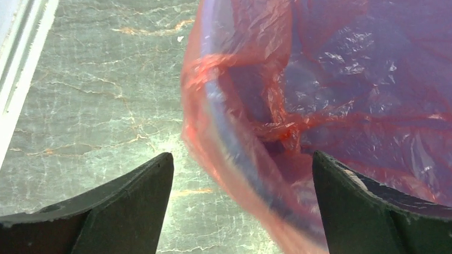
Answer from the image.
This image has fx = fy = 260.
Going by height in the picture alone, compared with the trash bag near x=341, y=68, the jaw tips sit lower.
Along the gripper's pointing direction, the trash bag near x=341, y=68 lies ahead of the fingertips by 20 cm.
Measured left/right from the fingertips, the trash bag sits 13 cm right.
